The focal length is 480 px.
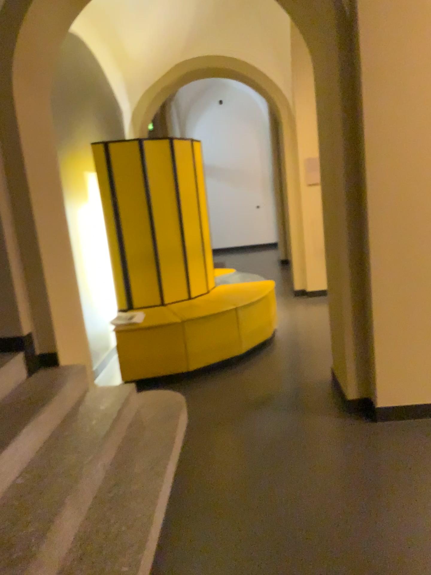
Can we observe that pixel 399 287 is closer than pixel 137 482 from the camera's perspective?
No

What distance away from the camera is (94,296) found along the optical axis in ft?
13.7

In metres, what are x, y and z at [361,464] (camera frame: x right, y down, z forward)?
(0.75, 0.93, 2.46)

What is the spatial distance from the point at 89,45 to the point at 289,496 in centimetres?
406

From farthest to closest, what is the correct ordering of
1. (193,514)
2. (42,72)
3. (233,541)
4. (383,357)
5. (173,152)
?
(173,152)
(42,72)
(383,357)
(193,514)
(233,541)

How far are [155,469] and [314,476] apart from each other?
0.79m

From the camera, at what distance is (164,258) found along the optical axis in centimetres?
428

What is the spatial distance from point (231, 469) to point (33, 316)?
1.49 metres

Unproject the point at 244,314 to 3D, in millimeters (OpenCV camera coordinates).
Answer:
(257, 283, 4117)

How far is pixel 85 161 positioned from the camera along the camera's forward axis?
4.32 metres

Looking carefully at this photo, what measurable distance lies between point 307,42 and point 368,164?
2.52 ft

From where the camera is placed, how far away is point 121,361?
3664 mm

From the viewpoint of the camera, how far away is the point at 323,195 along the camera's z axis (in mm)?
2998

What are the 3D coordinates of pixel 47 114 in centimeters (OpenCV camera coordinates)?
(-111, -110, 319)

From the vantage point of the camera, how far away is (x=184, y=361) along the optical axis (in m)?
3.80

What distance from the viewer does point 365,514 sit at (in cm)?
210

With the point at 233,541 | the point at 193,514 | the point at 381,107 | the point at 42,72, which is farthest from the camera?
the point at 42,72

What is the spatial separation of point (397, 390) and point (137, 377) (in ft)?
6.20

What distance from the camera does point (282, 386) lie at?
3.53 meters

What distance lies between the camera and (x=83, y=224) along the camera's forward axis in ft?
13.8

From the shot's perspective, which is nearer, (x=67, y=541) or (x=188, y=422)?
(x=67, y=541)

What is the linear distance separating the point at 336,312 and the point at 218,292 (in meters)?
1.56

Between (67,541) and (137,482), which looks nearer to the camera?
(67,541)
